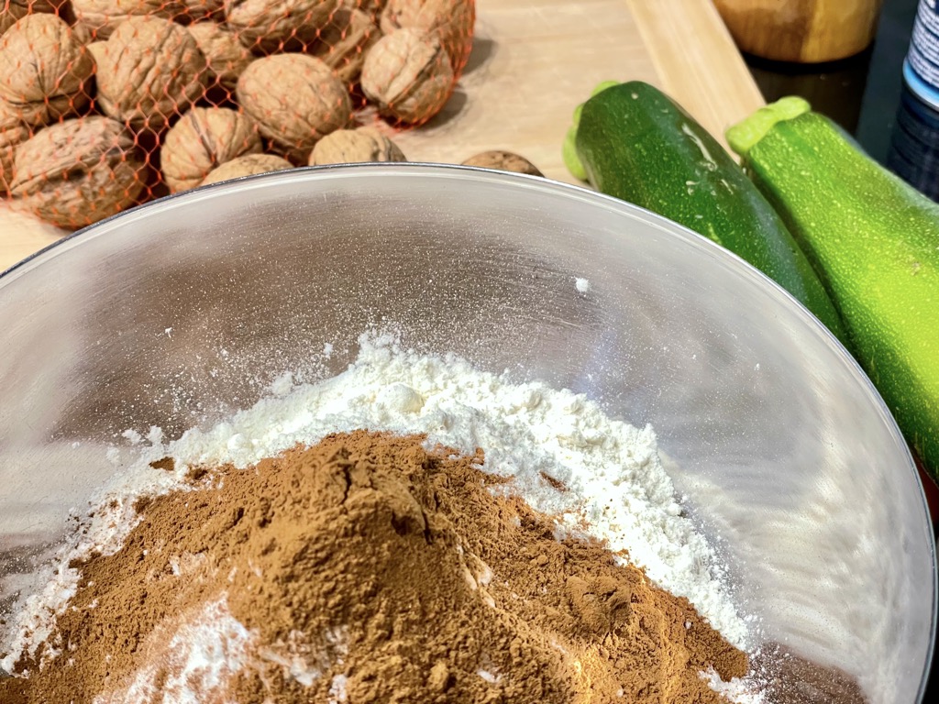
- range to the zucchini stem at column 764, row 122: 43.1 cm
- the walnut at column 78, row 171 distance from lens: 41.8 cm
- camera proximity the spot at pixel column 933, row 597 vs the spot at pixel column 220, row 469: The spot at pixel column 933, row 597
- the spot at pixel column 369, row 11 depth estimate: 47.8 cm
